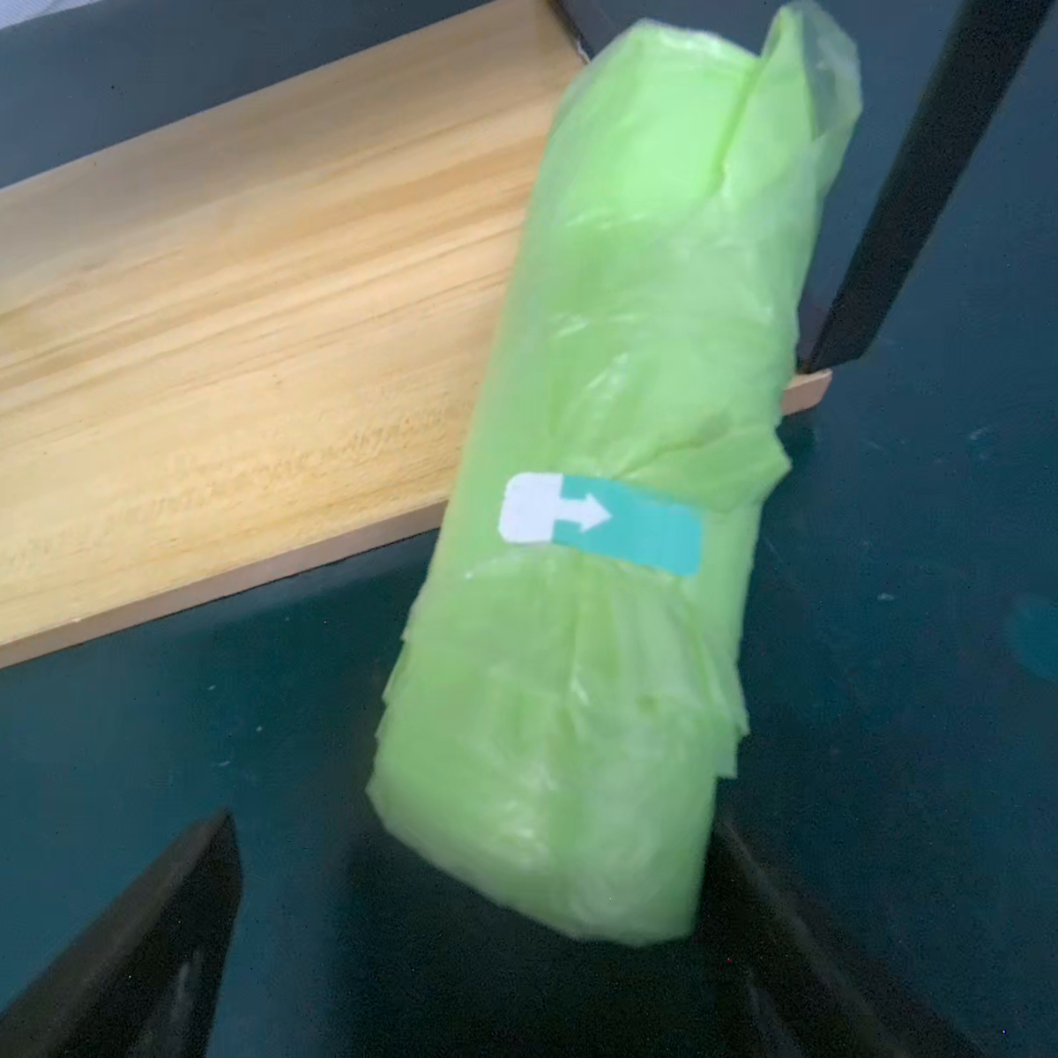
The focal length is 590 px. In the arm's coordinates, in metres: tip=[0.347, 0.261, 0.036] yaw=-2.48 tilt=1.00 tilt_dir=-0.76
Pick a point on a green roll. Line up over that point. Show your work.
Green roll: at (562, 729)
Spot straight below the gripper: (498, 869)
Gap right in the picture ~ 0.016 m
Gap up in the picture ~ 0.014 m
Picture right, in the arm's axes = (cos(yaw), sin(yaw)) = (cos(-2.48), sin(-2.48)) = (-0.789, -0.614)
Picture up, in the arm's axes = (-sin(yaw), cos(yaw)) = (0.614, -0.789)
Move = gap right * picture right + gap up * picture up = 0.016 * (-0.789, -0.614) + 0.014 * (0.614, -0.789) = (-0.004, -0.021) m
Goal = tip + move = (0.347, 0.261) + (-0.004, -0.021) = (0.343, 0.240) m
Length of the move = sqrt((-0.004)**2 + (-0.021)**2) = 0.021 m
Lined up before the move (within 0.02 m)? 0.021 >= 0.02, so no
